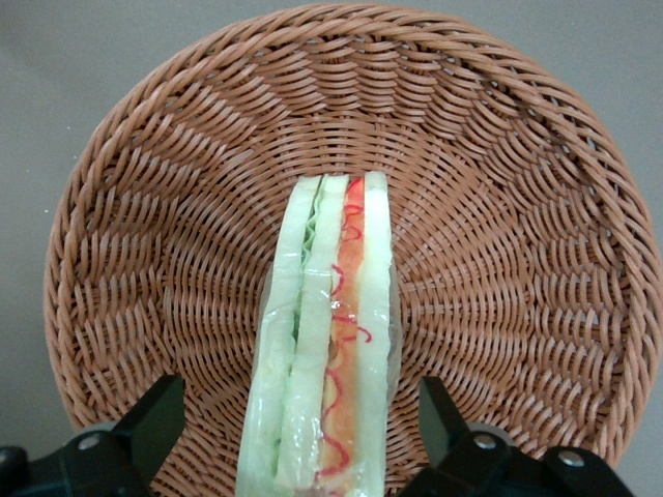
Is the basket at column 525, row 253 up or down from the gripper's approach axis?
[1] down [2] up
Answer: [2] up
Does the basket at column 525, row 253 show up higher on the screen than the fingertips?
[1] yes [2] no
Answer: [1] yes
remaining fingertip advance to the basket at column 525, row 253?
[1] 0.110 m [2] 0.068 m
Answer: [2] 0.068 m
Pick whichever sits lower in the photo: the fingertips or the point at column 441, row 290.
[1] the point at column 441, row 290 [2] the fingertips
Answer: [2] the fingertips
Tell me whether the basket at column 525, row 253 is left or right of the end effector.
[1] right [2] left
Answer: [1] right
